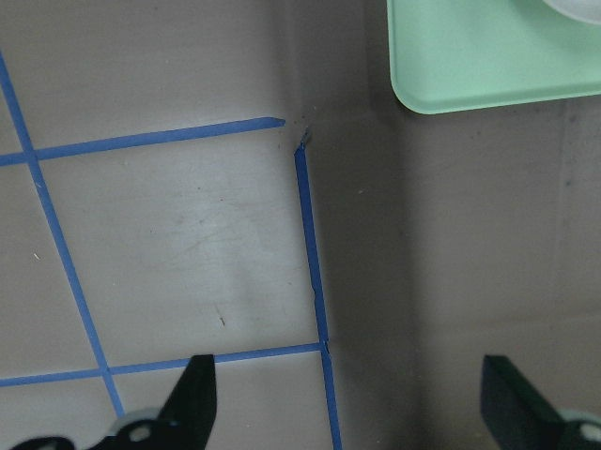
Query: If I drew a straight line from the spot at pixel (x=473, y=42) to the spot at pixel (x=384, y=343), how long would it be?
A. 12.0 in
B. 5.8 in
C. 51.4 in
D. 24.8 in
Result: A.
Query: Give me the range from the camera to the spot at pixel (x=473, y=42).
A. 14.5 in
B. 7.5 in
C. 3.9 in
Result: A.
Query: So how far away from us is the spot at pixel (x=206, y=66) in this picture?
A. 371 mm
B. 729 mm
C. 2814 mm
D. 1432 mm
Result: A.
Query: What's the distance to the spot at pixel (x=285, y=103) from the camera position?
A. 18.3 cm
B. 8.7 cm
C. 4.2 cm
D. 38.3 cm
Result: D.
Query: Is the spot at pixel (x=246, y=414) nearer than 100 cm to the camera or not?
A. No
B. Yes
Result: B.
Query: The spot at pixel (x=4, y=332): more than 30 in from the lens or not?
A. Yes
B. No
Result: B.
